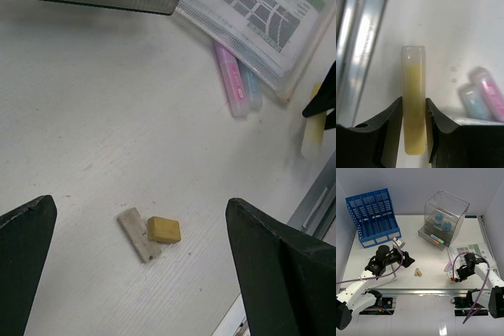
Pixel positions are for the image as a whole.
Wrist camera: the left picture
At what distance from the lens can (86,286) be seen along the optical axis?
290mm

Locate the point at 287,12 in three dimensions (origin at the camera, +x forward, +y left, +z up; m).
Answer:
(0.508, -0.189, 0.247)

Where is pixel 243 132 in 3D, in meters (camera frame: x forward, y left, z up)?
(0.408, -0.096, 0.045)

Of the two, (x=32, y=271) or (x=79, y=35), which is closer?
(x=32, y=271)

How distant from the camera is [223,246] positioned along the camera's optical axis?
1.147 feet

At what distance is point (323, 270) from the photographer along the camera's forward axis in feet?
0.228

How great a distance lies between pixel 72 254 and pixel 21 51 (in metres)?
0.228

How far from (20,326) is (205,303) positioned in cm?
24.5

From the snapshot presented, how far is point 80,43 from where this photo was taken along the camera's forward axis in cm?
36.9

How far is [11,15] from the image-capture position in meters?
0.350

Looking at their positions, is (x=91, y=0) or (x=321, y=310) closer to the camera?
(x=321, y=310)

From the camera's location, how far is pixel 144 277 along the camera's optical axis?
311 mm

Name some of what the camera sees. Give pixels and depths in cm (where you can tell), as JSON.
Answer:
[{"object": "pale strip", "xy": [137, 233], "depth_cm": 31.1}, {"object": "small yellow block", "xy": [162, 230], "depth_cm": 31.0}, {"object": "clear document case", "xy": [268, 14]}, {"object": "blue highlighter", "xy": [247, 86], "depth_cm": 42.5}, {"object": "pink highlighter", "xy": [230, 76], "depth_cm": 41.3}]

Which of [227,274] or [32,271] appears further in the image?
[227,274]

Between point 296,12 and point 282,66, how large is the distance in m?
0.138

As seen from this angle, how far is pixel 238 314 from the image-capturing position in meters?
0.332

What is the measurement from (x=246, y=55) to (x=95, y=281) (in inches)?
13.28

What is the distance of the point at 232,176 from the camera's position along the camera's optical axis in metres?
0.382
